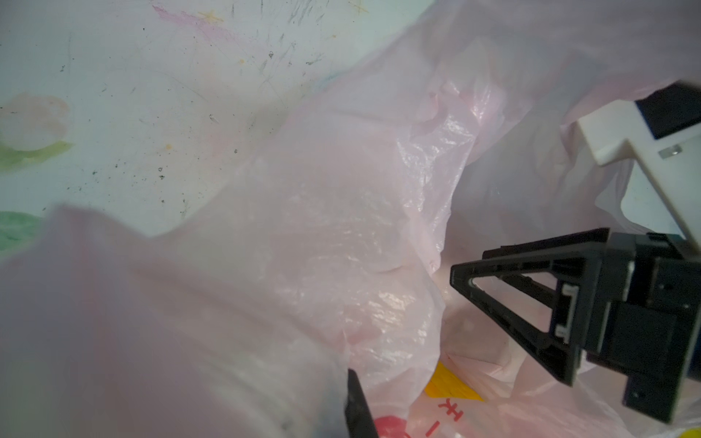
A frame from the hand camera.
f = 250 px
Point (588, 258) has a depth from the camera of 119 millimetres.
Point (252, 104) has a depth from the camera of 241 millimetres.
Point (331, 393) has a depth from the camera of 80 millimetres.
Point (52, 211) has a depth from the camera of 168 millimetres.
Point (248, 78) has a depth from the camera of 247 millimetres.
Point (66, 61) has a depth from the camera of 196 millimetres.
